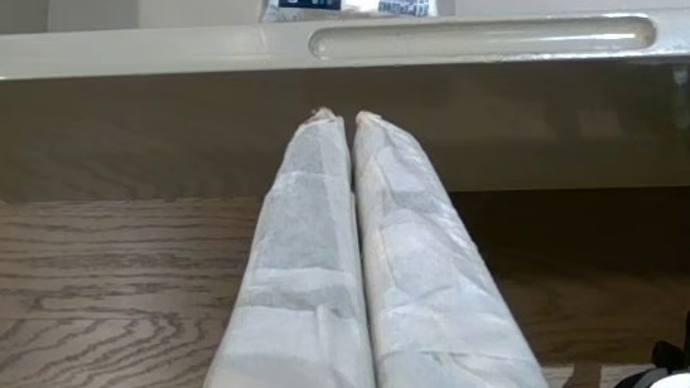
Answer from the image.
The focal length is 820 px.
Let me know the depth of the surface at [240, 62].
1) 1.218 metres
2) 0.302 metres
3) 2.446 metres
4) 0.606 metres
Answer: 2
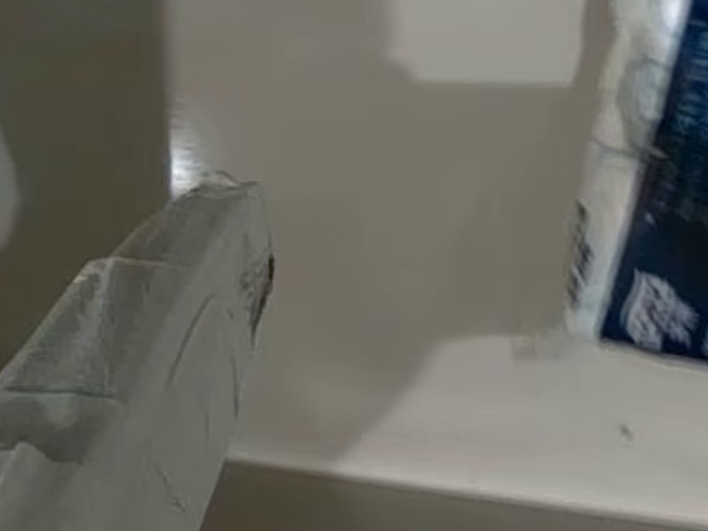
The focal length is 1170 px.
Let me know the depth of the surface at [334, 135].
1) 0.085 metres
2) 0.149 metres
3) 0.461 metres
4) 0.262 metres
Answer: 4
